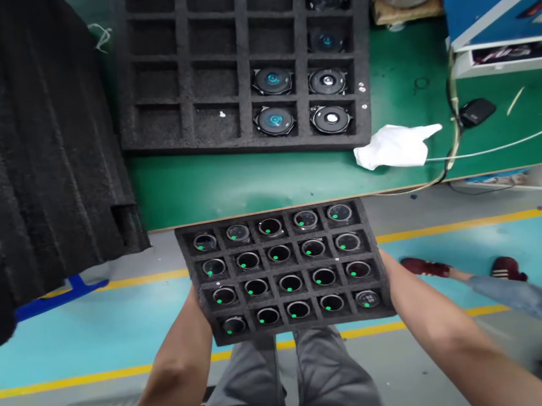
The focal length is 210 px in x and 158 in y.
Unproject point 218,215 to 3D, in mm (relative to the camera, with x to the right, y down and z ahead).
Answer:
(-83, 27, 316)

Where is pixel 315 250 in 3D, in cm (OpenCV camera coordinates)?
(8.5, 12.3, 39.7)

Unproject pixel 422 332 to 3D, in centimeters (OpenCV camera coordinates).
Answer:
(22.1, 25.2, 29.9)

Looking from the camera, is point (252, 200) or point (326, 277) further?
point (326, 277)

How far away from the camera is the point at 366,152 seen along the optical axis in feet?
0.967

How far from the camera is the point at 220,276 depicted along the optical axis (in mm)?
392

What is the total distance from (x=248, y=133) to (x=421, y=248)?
4.340ft

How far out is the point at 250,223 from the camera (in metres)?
0.393

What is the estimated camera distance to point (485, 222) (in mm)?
1077

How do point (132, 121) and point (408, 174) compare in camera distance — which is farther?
point (408, 174)

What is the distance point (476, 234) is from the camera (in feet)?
3.637

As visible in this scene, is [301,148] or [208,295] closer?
[301,148]

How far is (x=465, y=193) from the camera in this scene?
106.5 centimetres

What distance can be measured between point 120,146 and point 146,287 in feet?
3.679

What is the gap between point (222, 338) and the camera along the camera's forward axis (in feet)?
1.262

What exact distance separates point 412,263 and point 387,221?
30.7cm

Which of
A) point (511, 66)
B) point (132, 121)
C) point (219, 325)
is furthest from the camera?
point (219, 325)

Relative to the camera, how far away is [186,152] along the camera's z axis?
271 millimetres

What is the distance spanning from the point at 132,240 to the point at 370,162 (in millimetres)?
355

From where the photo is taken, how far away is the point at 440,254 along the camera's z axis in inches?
45.02

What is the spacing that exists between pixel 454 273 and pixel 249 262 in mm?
1106

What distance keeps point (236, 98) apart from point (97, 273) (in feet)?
4.036

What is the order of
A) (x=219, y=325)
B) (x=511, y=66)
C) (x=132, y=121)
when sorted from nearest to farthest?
(x=132, y=121) < (x=511, y=66) < (x=219, y=325)
